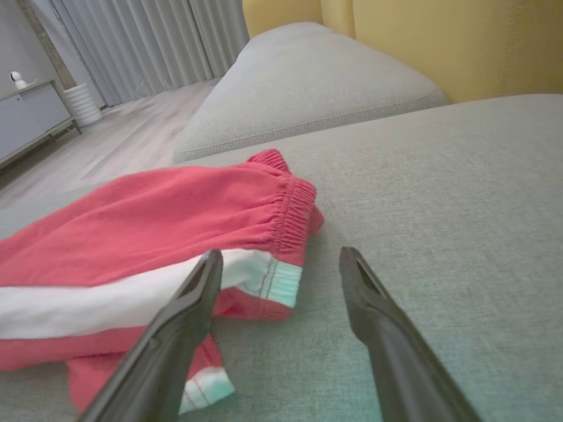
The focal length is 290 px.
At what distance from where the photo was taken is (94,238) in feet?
0.594

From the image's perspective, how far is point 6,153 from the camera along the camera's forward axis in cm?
193.2

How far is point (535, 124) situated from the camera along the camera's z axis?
27.2 centimetres

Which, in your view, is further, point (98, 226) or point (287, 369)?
point (98, 226)

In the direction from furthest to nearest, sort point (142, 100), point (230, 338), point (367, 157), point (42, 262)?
point (142, 100) → point (367, 157) → point (42, 262) → point (230, 338)

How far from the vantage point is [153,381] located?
0.193 ft

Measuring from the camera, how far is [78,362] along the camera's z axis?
0.141 metres

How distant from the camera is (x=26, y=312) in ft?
0.471

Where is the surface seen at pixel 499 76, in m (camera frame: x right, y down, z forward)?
(0.337, -0.208, 0.457)

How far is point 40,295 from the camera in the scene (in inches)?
5.96

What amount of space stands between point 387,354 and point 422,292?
0.096 metres

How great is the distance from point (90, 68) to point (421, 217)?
4.302m

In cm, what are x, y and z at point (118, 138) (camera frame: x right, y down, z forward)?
(-124.4, -55.4, 221.6)

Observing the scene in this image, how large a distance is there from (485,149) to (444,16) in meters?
0.448

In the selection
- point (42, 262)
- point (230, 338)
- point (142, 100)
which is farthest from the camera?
point (142, 100)

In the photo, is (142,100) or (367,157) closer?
(367,157)

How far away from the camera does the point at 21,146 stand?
2060 mm

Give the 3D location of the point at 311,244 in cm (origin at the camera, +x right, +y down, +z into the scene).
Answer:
(2.0, 2.2, 19.2)

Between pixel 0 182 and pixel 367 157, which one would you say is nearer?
pixel 367 157

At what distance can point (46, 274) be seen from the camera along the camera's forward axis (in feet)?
0.539

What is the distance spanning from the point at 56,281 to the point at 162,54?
3863mm

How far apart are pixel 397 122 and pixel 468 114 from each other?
0.074 metres

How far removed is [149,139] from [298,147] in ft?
6.347
